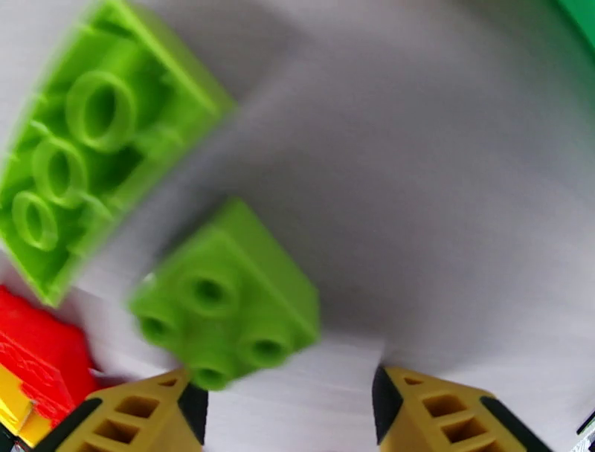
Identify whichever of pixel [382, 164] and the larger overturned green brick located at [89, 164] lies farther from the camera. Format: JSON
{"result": "pixel [382, 164]"}
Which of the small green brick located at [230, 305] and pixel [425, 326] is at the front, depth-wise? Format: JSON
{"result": "small green brick located at [230, 305]"}
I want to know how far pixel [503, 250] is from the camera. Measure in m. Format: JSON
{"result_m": 0.07}
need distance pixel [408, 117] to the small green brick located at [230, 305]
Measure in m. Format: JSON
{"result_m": 0.05}
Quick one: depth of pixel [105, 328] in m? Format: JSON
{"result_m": 0.09}
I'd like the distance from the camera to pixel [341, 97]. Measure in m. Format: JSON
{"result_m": 0.06}
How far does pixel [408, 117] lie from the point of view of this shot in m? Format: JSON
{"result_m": 0.06}
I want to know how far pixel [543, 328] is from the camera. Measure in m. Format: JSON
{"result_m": 0.08}
